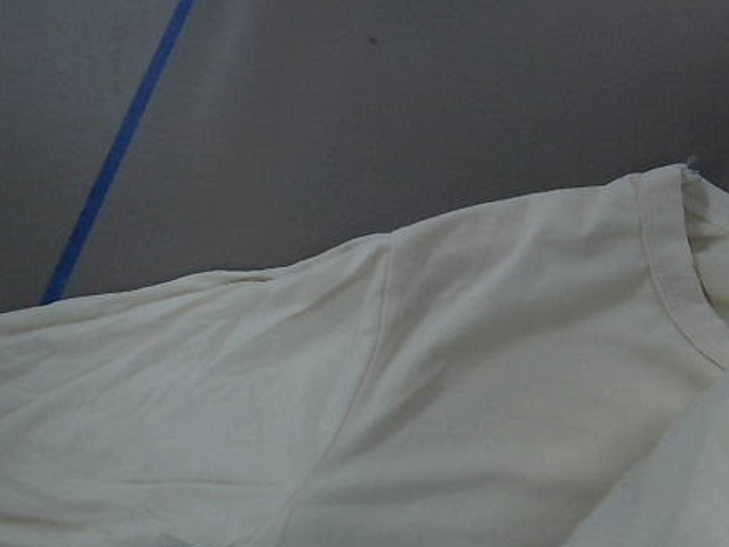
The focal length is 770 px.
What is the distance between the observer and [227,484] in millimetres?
352

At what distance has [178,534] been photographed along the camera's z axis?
35.1 cm

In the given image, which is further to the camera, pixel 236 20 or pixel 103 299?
pixel 236 20

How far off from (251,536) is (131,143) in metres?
0.216

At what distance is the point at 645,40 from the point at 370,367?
20.3 cm

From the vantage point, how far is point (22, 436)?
0.388 m

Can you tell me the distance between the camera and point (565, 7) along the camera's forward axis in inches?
14.72

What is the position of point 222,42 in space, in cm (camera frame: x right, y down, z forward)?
(-7.8, -12.7, 42.6)

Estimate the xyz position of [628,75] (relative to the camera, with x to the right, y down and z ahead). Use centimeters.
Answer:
(12.5, -9.4, 35.5)

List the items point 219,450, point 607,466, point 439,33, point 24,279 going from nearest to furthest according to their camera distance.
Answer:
point 607,466 < point 219,450 < point 439,33 < point 24,279

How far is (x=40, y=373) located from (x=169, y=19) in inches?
8.11

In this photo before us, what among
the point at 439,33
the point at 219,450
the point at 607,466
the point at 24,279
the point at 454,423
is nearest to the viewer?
the point at 607,466

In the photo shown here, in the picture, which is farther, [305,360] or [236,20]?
[236,20]

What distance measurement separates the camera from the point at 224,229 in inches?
15.45

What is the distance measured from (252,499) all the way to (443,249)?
0.464 ft

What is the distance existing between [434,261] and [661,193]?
0.106 meters

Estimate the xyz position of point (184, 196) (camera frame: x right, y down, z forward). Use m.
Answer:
(-0.093, -0.040, 0.404)

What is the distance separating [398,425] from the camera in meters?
0.338

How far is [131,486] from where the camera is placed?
365 mm

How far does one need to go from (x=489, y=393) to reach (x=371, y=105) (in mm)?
158

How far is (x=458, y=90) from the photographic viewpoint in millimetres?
378

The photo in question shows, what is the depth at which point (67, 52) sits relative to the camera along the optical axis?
454 mm

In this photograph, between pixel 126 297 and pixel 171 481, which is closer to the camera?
pixel 171 481
